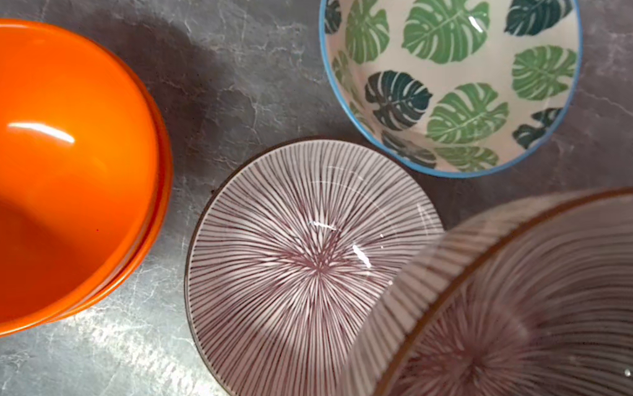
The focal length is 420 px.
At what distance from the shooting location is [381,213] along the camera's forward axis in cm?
20.1

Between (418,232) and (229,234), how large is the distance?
8.4cm

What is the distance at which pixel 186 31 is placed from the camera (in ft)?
0.757

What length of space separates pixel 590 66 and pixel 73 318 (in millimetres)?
322

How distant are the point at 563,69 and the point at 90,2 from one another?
0.802ft

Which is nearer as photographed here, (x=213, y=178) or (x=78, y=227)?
(x=78, y=227)

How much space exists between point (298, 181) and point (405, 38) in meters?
0.102

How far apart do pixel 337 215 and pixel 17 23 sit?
0.152 m

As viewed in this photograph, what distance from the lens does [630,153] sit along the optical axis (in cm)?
24.6

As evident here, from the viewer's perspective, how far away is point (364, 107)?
0.687 feet

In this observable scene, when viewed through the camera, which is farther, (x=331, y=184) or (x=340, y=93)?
(x=331, y=184)

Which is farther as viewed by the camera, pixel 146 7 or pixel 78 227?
pixel 146 7

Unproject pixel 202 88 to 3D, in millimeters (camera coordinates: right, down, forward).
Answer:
(-62, -56, 230)

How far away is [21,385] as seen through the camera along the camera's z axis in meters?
0.219

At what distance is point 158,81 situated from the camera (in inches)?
8.99

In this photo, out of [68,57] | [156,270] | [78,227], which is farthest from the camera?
[156,270]

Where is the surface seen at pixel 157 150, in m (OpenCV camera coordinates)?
(-0.059, -0.017, 0.160)

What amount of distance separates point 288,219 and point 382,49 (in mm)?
102

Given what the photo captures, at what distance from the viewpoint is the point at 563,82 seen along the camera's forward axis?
0.191 metres

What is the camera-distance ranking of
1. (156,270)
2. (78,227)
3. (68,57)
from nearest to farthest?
1. (68,57)
2. (78,227)
3. (156,270)

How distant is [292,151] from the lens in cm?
17.6

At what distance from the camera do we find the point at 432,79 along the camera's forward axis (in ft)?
0.758

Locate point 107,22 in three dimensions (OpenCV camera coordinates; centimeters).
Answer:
(-11.1, -8.8, 22.8)
